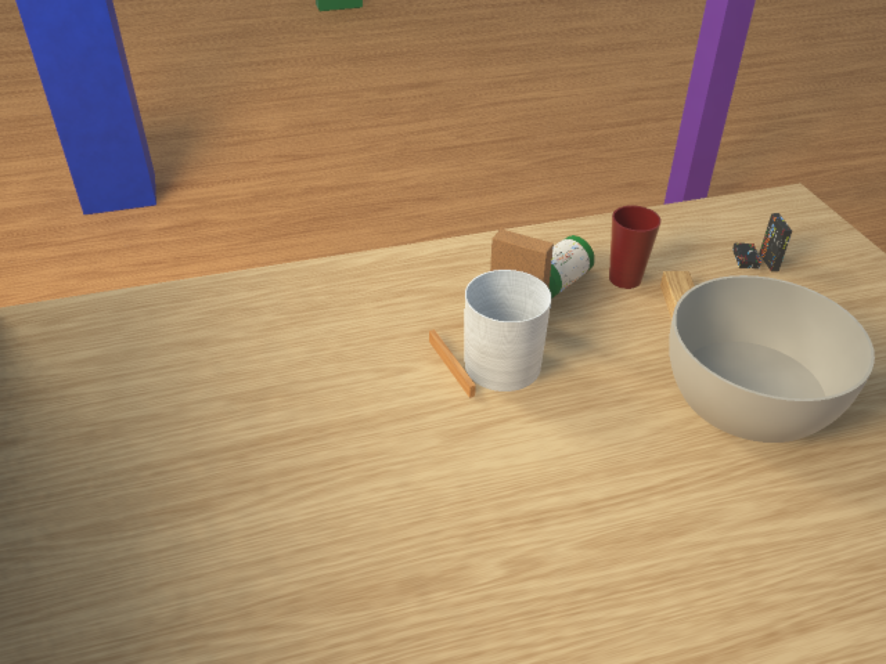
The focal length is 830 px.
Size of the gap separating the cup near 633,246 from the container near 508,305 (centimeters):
20 cm
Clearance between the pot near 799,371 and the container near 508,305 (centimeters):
16 cm
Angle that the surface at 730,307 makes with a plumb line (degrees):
13°
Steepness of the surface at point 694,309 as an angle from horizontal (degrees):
82°
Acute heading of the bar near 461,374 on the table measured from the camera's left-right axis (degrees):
64°
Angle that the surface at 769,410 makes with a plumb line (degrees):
4°
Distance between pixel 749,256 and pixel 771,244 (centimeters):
4 cm
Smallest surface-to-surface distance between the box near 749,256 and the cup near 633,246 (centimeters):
17 cm
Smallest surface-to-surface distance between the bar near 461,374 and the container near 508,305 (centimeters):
1 cm
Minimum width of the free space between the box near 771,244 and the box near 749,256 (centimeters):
1 cm
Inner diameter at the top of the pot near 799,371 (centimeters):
24 cm
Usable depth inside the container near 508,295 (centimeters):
12 cm
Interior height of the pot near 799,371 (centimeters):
10 cm
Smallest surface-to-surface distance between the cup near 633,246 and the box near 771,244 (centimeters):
21 cm
